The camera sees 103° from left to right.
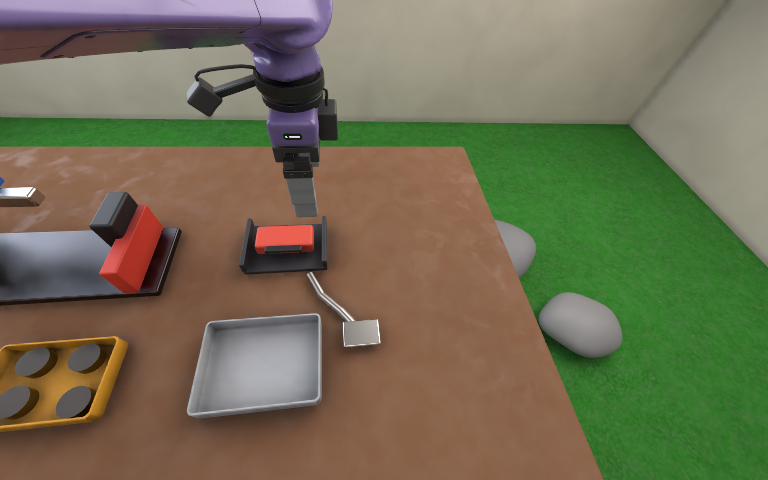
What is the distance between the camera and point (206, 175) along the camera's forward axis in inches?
25.53

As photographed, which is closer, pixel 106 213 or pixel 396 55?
pixel 106 213

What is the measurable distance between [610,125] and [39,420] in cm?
322.8

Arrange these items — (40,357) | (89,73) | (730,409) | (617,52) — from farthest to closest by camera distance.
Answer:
1. (617,52)
2. (89,73)
3. (730,409)
4. (40,357)

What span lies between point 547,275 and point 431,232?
1.19m

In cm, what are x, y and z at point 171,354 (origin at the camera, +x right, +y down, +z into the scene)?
(-30.3, 16.3, 43.7)

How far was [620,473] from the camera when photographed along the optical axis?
1068 mm

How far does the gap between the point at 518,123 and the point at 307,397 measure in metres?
2.48

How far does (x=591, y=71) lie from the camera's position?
2067 millimetres

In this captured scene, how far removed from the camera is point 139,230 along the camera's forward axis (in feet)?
1.56

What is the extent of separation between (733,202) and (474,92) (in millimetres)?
1682

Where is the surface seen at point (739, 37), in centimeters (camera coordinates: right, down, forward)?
(205.1, -116.8, 177.1)

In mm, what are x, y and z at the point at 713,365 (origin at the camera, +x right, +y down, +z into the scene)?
(1428, 544, 1330)

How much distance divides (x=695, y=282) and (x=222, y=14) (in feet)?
7.34

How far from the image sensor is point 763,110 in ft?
5.53

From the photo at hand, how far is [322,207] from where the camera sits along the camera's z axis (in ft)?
2.05

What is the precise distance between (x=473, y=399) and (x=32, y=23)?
515 millimetres

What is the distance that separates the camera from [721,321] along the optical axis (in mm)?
1464

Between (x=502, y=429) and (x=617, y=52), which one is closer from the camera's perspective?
(x=502, y=429)

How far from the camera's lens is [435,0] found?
5.380 feet

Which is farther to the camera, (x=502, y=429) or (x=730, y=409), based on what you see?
(x=730, y=409)

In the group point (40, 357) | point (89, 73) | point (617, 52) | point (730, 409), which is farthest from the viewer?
point (617, 52)

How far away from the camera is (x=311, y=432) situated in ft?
1.30
